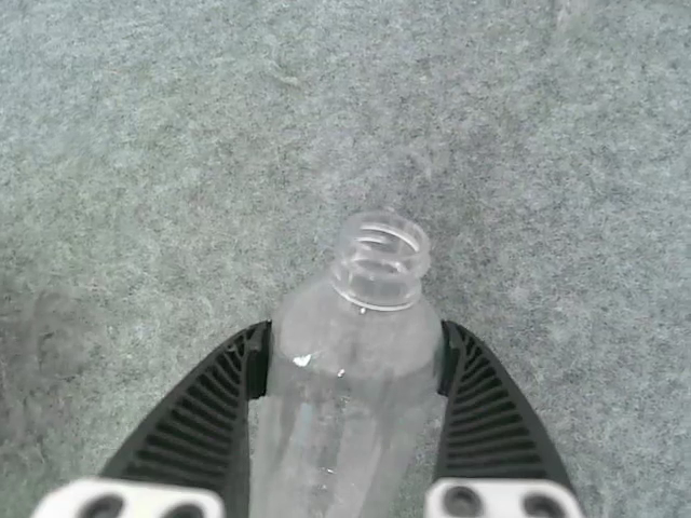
What depth does the camera see the spot at pixel [525, 348] at? Use m.
0.225
what is distance of the spot at pixel [516, 317] to the camera
Use m.
0.230
Which of these is closer to the viewer: the spot at pixel [567, 217] or the spot at pixel [301, 81]?
spot at pixel [567, 217]
How far is the spot at pixel [516, 317] away from the spot at pixel [525, 348]? Use m.
0.014
how much further is the spot at pixel [150, 179] than the spot at pixel [493, 419] from the cam
Use m.
0.184
how far the spot at pixel [130, 308] from the spot at pixel [301, 81]
Use m.
0.161
